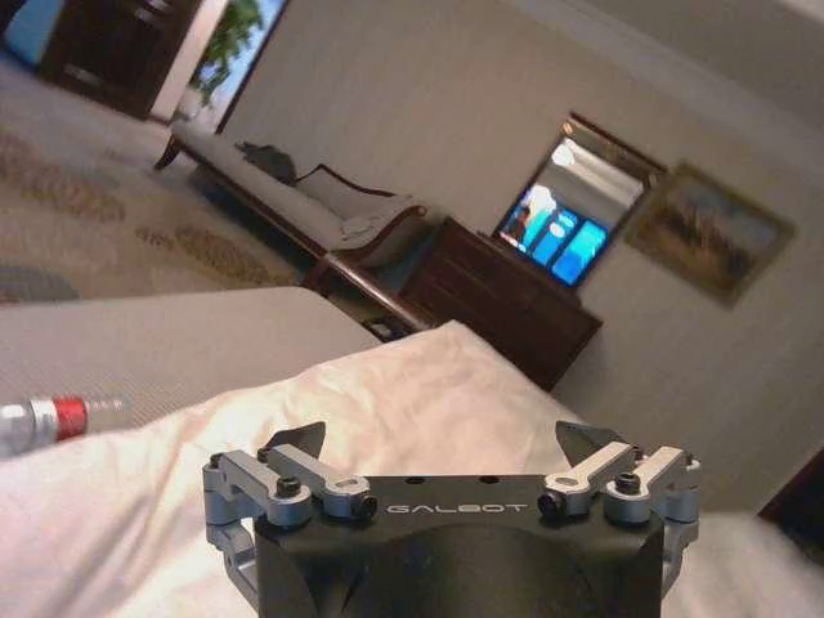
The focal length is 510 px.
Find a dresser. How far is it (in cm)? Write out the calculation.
Pixel: (470, 280)
Opposite edges: (425, 256), (580, 351)
Apparent span = √((580 - 425)² + (351 - 256)²) = 182 px
Physical span ≈ 111.1 cm
Depth = focal length × physical span / apparent span = 510 × 111.1 / 182 = 311.3 cm
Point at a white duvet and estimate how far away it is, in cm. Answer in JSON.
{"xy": [104, 540], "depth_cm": 39.4}
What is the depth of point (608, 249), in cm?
338.6
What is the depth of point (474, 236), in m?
3.140
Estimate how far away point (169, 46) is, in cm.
415.2
